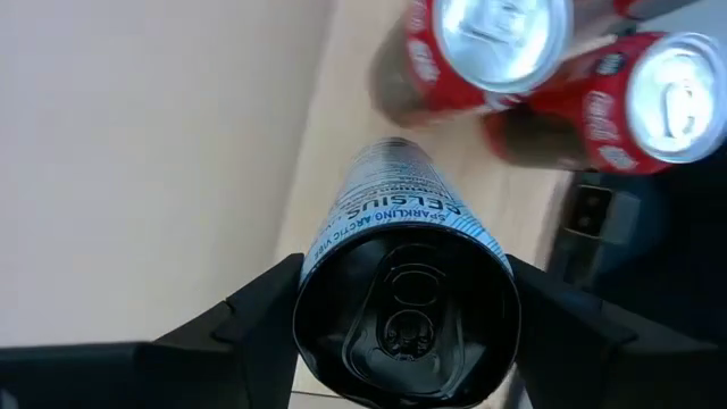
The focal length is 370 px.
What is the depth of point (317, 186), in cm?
26.4
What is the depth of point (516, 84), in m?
0.141
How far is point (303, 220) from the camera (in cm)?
26.5
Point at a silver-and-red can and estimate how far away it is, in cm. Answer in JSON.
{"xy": [625, 115], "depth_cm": 15.2}
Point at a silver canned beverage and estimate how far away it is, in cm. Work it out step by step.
Pixel: (407, 317)
Edge pixels: (316, 238), (518, 339)
Apparent size = sqrt((518 - 316)^2 + (339 - 238)^2) = 226 px
Physical size: about 5.1 cm
Depth = focal length * physical size / apparent size = 370 * 5.1 / 226 = 8.3 cm
